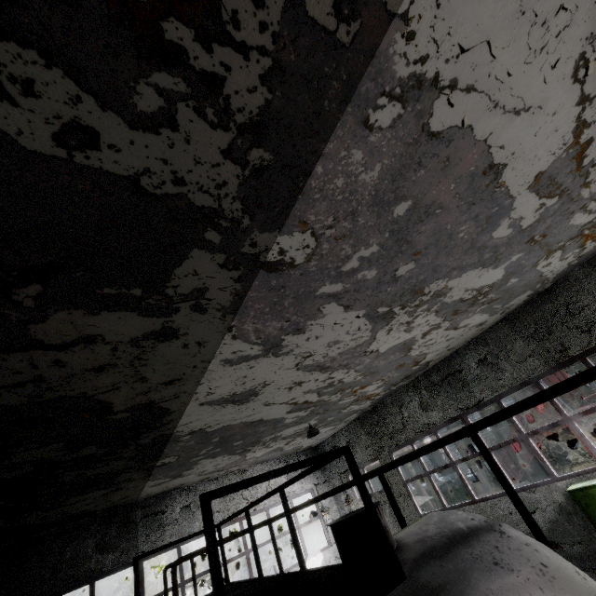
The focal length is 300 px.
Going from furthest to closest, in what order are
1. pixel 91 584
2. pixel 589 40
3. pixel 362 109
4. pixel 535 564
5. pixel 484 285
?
1. pixel 91 584
2. pixel 484 285
3. pixel 535 564
4. pixel 589 40
5. pixel 362 109

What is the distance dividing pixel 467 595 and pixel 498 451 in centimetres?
2954

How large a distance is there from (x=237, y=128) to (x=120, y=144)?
0.85 metres

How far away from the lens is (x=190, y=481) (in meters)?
12.5

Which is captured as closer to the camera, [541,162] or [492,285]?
[541,162]

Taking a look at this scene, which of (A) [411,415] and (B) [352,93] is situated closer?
(B) [352,93]

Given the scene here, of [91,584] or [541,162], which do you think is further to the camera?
[91,584]

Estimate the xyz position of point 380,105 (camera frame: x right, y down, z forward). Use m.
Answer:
(0.72, -1.67, 2.59)

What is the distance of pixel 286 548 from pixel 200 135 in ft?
212

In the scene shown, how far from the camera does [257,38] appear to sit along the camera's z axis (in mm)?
1941

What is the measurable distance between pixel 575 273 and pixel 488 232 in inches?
211

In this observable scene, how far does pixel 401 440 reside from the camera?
1232 centimetres

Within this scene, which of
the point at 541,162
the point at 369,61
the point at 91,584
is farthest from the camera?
the point at 91,584

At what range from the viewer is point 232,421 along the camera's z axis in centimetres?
805

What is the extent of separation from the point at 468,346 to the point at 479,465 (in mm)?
21302

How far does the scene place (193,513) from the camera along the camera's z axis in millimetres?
12492

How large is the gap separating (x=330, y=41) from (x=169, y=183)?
160 centimetres

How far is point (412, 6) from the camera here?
2098 millimetres

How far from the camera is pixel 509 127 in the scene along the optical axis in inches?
130

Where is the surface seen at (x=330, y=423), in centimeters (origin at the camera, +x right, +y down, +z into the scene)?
(141, 551, 1310)

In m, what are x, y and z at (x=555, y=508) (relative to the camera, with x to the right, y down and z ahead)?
(7.11, 5.82, 8.23)

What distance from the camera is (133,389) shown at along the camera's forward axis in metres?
4.90

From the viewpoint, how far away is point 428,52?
2.38 metres
